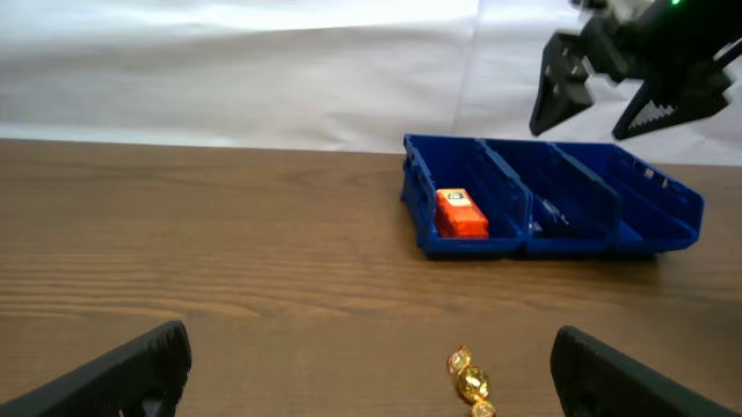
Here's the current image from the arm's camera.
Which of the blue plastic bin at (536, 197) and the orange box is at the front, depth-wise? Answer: The orange box.
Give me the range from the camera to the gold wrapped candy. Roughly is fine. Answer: 26 centimetres.
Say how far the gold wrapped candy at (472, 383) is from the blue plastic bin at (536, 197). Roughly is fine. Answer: 27 centimetres.
